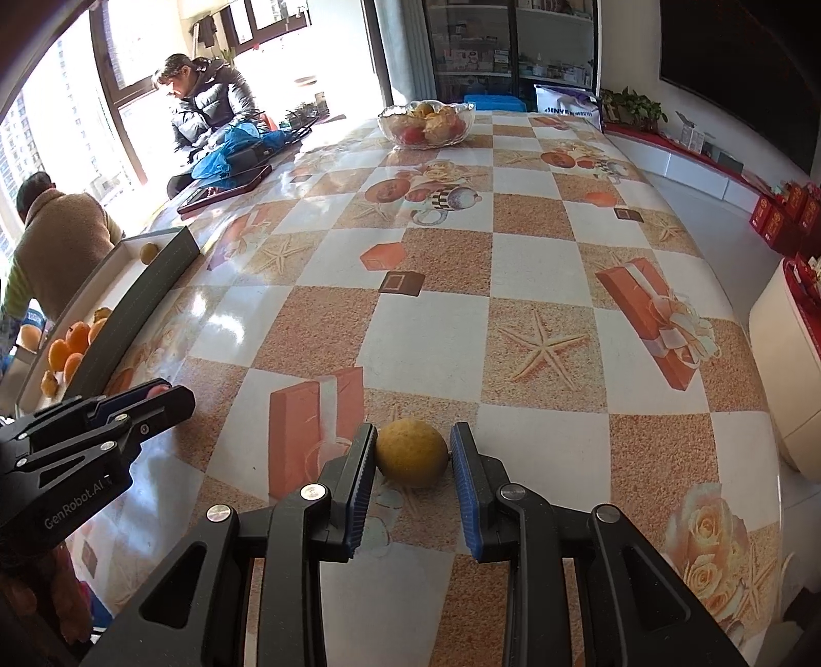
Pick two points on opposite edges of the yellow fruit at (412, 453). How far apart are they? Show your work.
True size ≈ 2.6 cm
Edge pixels: (412, 416), (412, 488)
Apparent size = 488 − 416 = 72 px
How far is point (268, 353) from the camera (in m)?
0.169
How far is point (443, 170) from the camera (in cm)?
28.4
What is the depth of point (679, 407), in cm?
11.6
